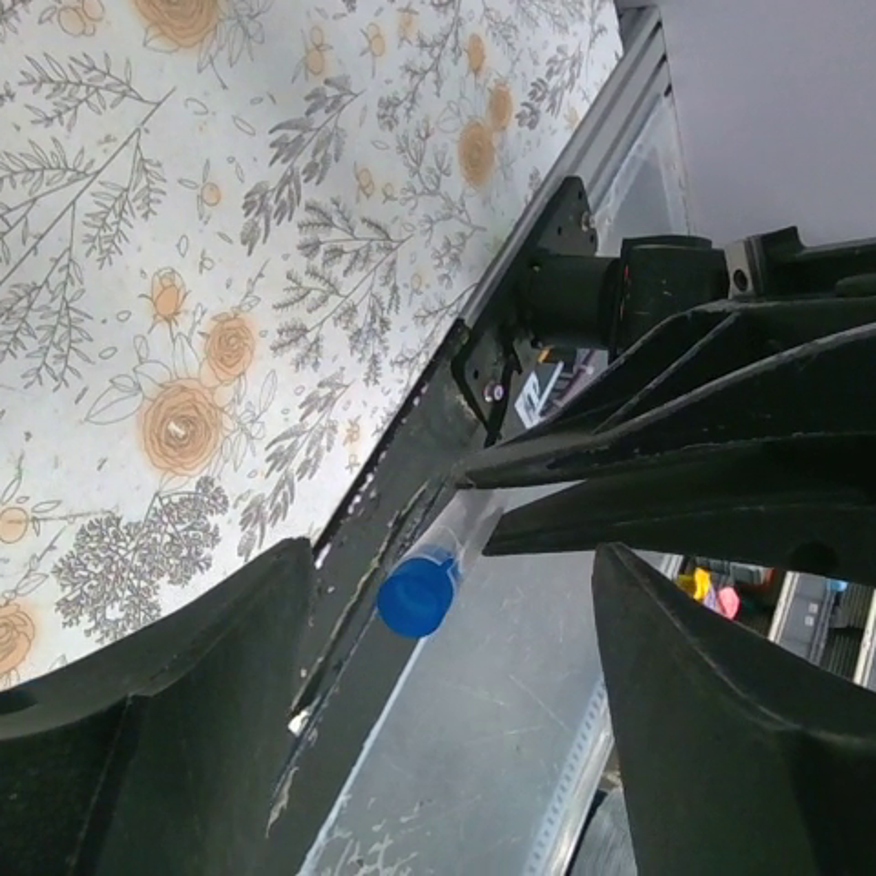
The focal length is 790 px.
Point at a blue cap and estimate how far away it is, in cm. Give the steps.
Location: (413, 601)
Endpoints: (415, 557), (415, 637)
Size in pixels = 637 − 557 = 80 px
Physical size ≈ 1.5 cm
Depth = focal length × physical size ÷ size in pixels = 790 × 1.5 ÷ 80 = 14.8 cm
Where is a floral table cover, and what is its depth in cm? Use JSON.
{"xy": [97, 236], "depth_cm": 28.7}
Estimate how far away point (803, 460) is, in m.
0.161
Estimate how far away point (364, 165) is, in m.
0.401
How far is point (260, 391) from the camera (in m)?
0.366
